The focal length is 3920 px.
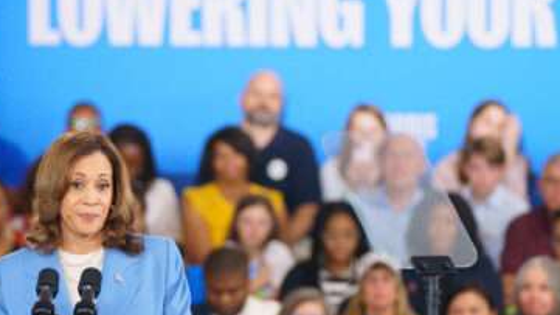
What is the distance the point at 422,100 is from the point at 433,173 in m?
0.92

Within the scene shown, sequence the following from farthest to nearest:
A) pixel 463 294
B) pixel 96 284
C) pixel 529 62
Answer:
pixel 529 62 → pixel 463 294 → pixel 96 284

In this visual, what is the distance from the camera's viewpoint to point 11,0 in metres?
16.9

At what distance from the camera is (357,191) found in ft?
50.3

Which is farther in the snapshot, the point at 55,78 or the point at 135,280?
the point at 55,78

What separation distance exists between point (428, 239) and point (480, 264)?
609 centimetres

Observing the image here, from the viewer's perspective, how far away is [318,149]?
16158mm

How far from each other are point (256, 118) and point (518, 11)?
1.48 metres

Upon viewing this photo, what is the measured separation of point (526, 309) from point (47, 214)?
6970mm

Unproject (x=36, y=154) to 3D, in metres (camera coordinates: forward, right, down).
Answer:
(16.52, -1.03, -0.01)

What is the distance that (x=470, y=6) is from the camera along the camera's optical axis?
1679 centimetres

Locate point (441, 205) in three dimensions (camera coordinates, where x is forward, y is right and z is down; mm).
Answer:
(8867, 365, 109)

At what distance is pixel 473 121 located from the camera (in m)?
16.0

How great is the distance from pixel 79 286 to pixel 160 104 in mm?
10131

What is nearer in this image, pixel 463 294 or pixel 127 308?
pixel 127 308

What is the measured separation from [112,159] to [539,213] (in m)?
7.97

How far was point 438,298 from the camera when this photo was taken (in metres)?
8.37

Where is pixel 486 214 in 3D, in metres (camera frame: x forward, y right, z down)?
(15.44, 0.81, 0.23)

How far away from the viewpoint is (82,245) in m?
7.37

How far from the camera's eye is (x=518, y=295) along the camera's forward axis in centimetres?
1425

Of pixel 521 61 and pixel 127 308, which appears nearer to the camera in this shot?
pixel 127 308

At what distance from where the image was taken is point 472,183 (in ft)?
51.3

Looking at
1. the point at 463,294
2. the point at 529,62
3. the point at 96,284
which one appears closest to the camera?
the point at 96,284
